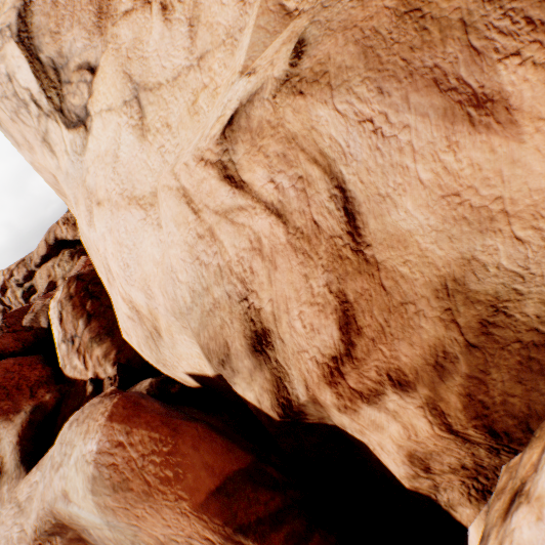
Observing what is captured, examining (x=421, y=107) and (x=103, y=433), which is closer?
(x=421, y=107)

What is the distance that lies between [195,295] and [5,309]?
40.0 metres

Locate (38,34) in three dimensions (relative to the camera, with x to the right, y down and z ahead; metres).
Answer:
(-4.75, -4.81, 6.74)

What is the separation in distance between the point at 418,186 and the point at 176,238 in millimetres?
2930

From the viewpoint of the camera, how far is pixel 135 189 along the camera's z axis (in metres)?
5.49

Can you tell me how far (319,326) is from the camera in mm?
3276

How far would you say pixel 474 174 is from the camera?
8.56 feet

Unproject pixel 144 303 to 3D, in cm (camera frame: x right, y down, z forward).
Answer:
(-208, 52, 528)

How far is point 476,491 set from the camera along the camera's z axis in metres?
3.22

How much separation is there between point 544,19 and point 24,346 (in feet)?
47.4

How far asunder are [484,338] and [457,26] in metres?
2.54

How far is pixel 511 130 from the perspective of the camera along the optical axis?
249 cm

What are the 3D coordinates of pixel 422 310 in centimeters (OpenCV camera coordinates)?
(133, 35, 293)

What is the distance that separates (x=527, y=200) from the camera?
8.25 ft

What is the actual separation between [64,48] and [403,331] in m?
8.01

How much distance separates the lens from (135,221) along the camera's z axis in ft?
17.9

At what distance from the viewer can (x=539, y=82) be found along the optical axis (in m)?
2.43

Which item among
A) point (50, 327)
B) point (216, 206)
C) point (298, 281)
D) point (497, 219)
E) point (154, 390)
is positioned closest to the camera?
point (497, 219)

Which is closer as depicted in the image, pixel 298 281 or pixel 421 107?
pixel 421 107

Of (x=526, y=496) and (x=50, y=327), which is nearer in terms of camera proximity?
(x=526, y=496)

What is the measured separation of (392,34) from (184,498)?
4.88 metres

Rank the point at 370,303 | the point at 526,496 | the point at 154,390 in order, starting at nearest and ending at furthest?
the point at 526,496 → the point at 370,303 → the point at 154,390

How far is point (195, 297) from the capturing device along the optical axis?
4279 millimetres
